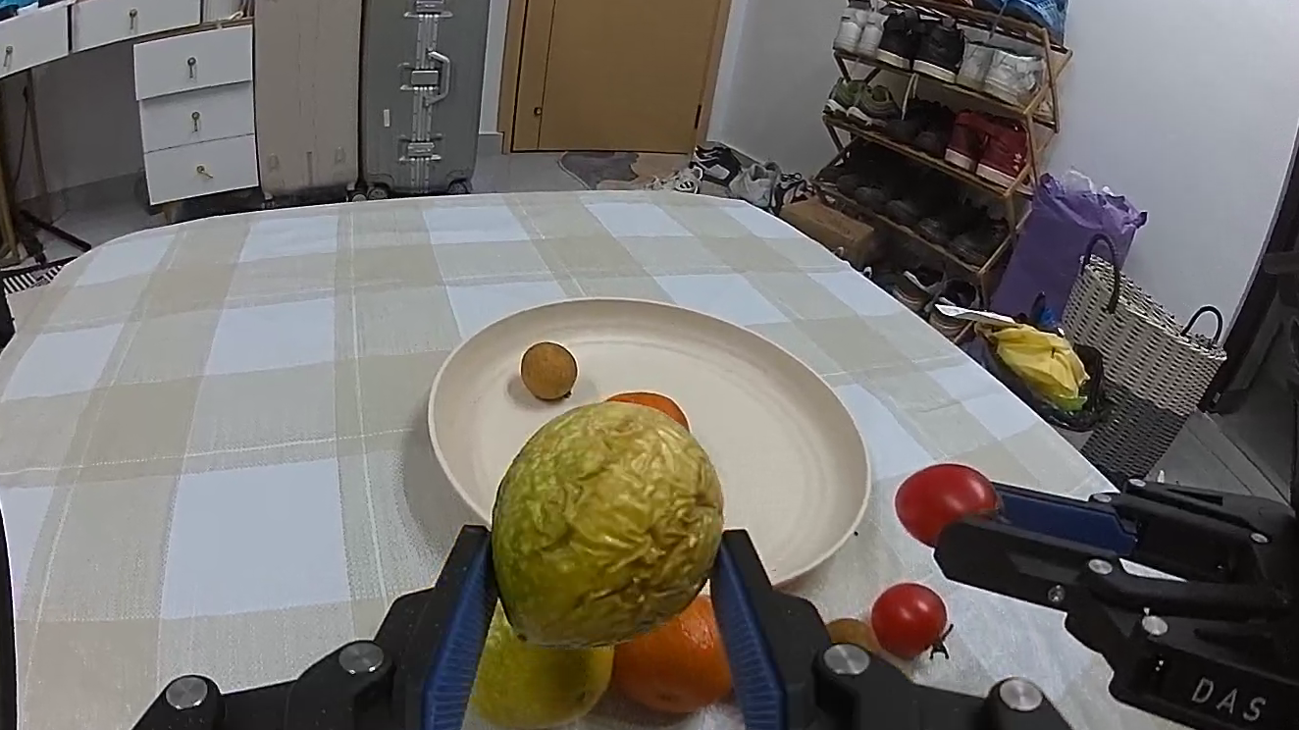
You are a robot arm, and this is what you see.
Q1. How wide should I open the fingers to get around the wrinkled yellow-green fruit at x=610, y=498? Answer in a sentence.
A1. A gripper closing on the wrinkled yellow-green fruit at x=610, y=498 needs an opening of about 4.5 centimetres.

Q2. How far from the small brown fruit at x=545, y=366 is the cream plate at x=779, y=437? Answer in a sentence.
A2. The cream plate at x=779, y=437 and the small brown fruit at x=545, y=366 sit about 14.1 centimetres from each other.

